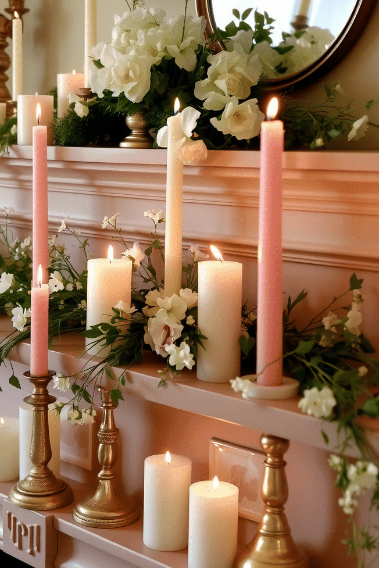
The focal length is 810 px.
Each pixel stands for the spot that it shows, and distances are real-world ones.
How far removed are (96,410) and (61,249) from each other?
25 cm

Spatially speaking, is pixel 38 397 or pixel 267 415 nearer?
pixel 267 415

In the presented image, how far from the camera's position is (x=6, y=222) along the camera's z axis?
1.47 m

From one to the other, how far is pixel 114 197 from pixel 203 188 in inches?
7.7

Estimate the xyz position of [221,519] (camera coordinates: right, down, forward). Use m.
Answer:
(0.04, 0.28, 0.97)

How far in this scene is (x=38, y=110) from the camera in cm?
112

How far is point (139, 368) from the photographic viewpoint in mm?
1016

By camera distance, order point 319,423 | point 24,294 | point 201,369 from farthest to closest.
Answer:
point 24,294 → point 201,369 → point 319,423

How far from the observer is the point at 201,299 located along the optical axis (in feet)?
3.13

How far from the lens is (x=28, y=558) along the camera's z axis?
1179 millimetres

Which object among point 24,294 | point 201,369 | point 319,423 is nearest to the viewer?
point 319,423

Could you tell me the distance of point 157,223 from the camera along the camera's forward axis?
1.13 metres

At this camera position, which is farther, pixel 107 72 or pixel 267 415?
pixel 107 72

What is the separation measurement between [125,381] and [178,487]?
16 centimetres

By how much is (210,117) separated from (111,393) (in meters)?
0.37

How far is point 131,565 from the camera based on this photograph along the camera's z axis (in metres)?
1.07

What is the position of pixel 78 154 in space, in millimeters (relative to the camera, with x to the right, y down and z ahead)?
(-158, -185, 1159)

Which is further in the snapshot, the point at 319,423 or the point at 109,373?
the point at 109,373

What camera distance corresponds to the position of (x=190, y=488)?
3.35ft

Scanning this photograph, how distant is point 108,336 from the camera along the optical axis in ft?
3.35

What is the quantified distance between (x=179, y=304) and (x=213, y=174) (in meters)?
0.18

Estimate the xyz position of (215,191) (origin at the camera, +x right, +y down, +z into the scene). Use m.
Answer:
(0.03, -0.12, 1.08)

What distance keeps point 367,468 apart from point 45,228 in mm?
572
